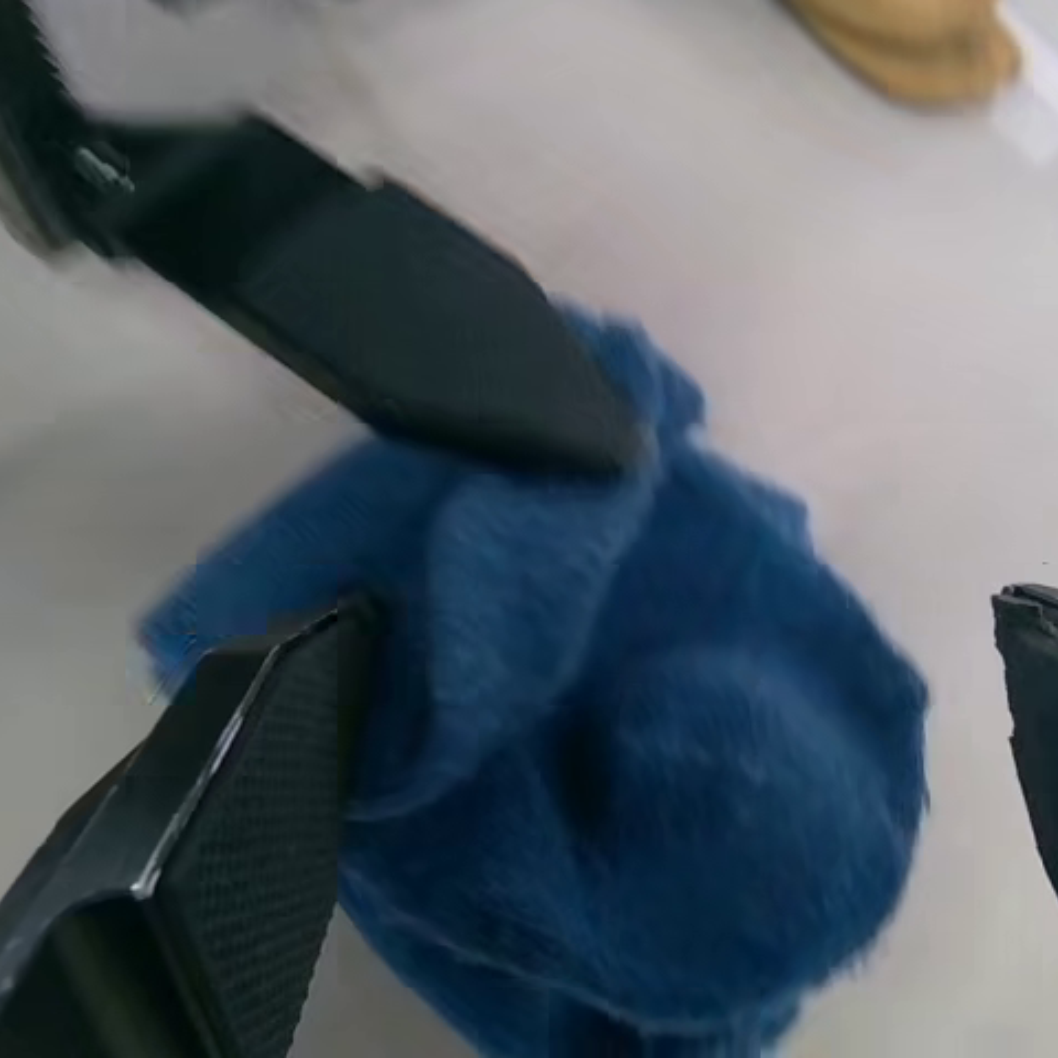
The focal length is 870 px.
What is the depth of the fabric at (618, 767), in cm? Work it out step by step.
True size: about 8.1 cm
Opposite edges: (369, 441), (799, 1003)
Apparent size = sqrt((799 - 369)^2 + (1003 - 441)^2) = 708 px
Depth = focal length * true size / apparent size = 870 * 8.1 / 708 = 10.0 cm
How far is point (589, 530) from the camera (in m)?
0.105
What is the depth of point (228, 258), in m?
0.105
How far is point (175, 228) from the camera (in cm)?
10.5
